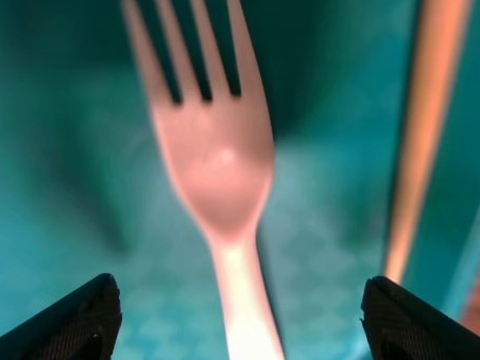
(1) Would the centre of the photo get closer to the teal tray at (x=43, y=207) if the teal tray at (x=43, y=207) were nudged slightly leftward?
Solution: no
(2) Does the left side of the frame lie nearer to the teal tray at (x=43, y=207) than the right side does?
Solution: yes
